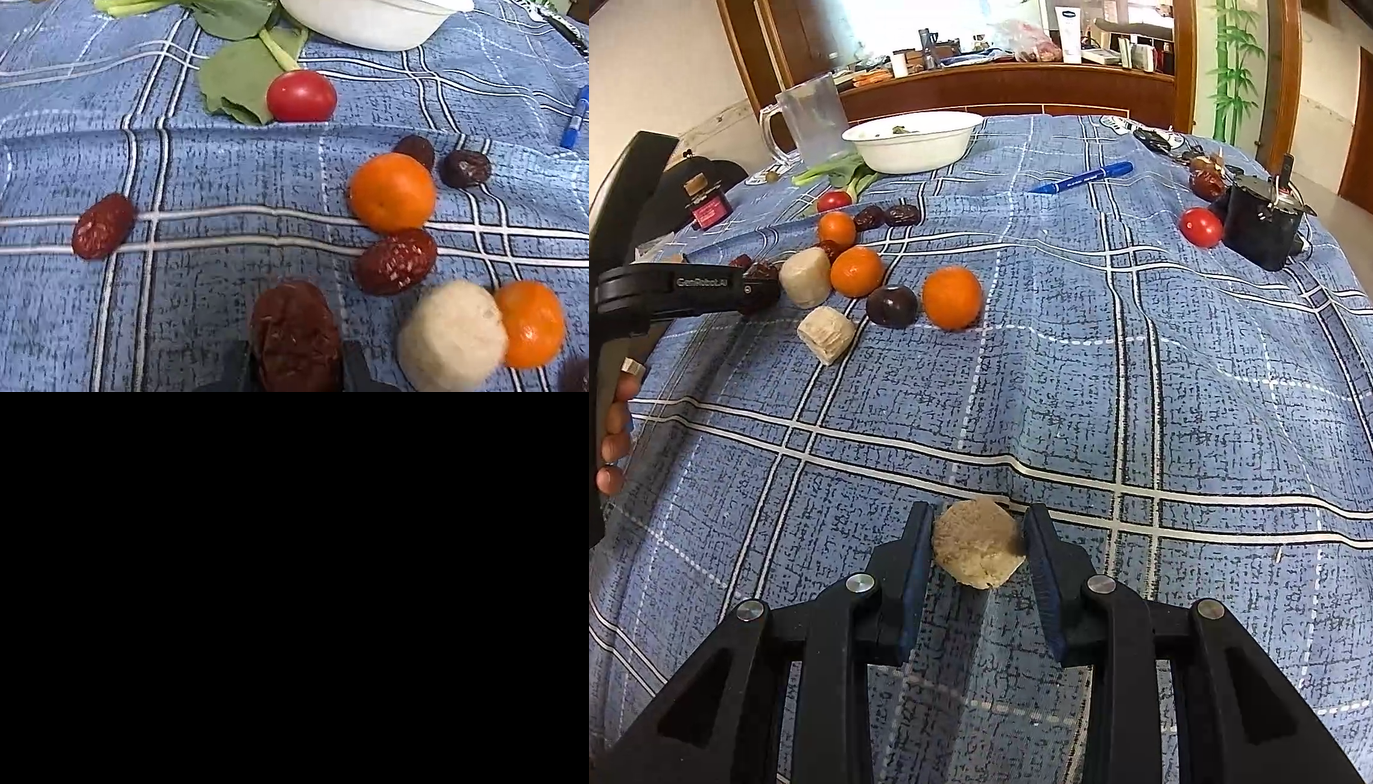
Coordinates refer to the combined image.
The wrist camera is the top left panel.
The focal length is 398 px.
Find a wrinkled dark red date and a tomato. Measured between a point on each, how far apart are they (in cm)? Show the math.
Wrinkled dark red date: at (296, 353), depth ≈ 10.7 cm
Tomato: at (302, 96), depth ≈ 17.3 cm
Gap in the image plane ≈ 9.9 cm
Depth gap = 17.3 - 10.7 = 6.6 cm
Straight-line distance = √(gap in the image plane² + depth gap²) = √(9.9² + 6.6²) = 11.9 cm
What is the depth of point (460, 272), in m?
0.153
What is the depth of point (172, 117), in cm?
16.1
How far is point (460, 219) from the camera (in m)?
0.169
